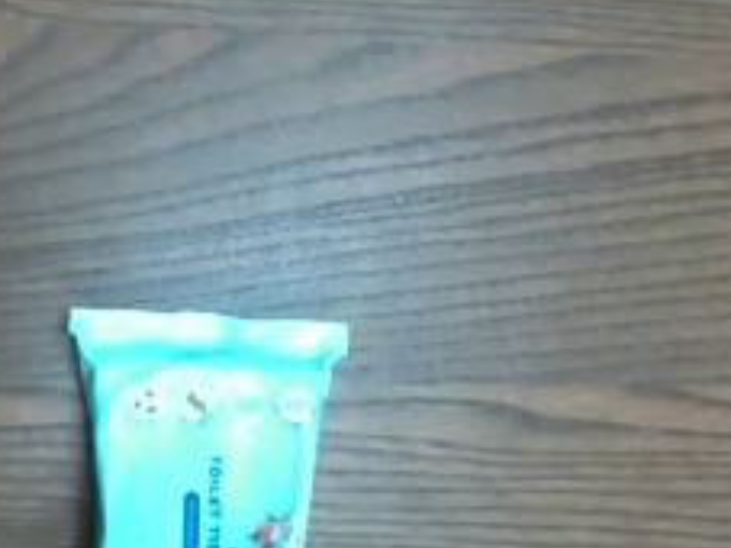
Is the spot at pixel [227, 140] more distant from the camera than 80 cm? -> no
Identify the one closer to the camera: the spot at pixel [561, 404] or the spot at pixel [94, 352]. -> the spot at pixel [94, 352]
Quick one: depth of the spot at pixel [178, 91] (centimeters)? -> approximately 34.6 cm
What's the z-distance of the spot at pixel [639, 133] from the camera (centimeters)? -> approximately 39.3 cm
What is the true 3D distance from the spot at pixel [178, 91] to the spot at pixel [94, 352] (centimeters)? -> approximately 9.2 cm
Determine the distance from the spot at pixel [639, 133] to the spot at pixel [227, 140]. Give it in centimeters. -> approximately 15.0 cm
